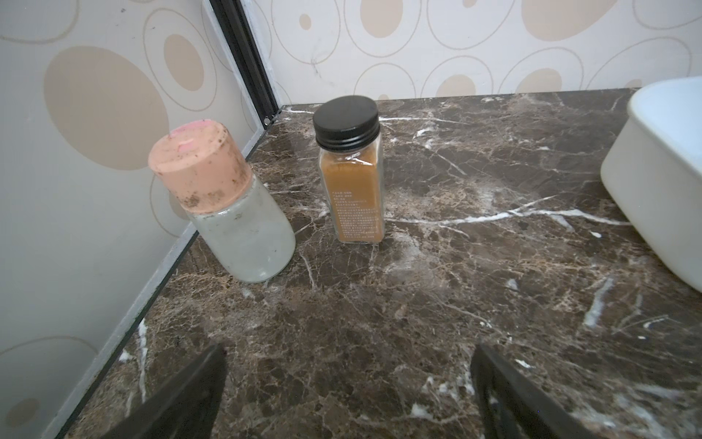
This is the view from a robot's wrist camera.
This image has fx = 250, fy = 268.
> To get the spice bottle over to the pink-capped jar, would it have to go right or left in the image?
left
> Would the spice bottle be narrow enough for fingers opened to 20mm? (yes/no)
no
